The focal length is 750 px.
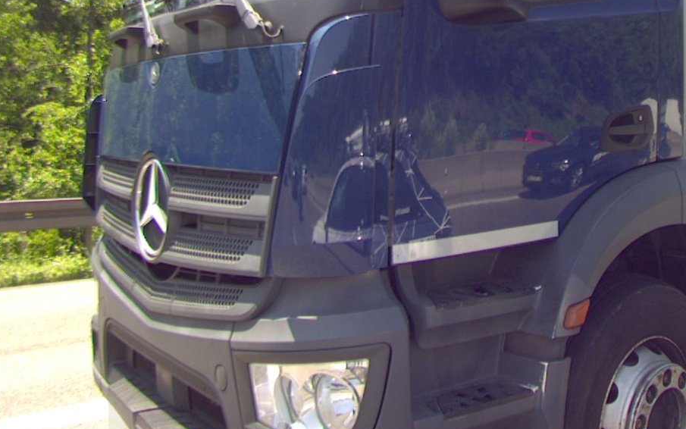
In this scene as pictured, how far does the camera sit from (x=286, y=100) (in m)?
2.37

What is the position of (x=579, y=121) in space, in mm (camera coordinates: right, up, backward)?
(785, 293, -2417)

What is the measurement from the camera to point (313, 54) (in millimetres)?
2226

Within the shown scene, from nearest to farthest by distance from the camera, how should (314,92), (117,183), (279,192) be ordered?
1. (314,92)
2. (279,192)
3. (117,183)

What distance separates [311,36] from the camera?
229 cm

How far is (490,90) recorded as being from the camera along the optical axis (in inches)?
86.8

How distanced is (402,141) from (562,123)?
2.17ft

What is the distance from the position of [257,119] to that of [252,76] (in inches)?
5.4

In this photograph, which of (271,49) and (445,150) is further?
(271,49)

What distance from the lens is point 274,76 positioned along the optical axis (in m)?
2.41

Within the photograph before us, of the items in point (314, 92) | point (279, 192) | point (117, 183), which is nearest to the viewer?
point (314, 92)

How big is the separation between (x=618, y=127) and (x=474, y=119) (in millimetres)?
714

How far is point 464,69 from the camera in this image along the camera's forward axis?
214 centimetres

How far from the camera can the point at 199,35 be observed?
9.23 feet

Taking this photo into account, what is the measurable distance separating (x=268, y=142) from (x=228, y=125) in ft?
0.84

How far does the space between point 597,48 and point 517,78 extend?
39cm

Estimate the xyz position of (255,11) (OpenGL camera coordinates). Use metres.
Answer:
(-0.27, 0.61, -2.38)

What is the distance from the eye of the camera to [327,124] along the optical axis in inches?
84.1

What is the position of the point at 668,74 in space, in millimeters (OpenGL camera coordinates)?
(1476, 604, -3211)

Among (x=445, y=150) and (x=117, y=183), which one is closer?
(x=445, y=150)

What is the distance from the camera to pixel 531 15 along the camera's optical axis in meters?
2.27

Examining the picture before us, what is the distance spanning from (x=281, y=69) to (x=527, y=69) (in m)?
0.76

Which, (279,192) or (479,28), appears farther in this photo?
(279,192)
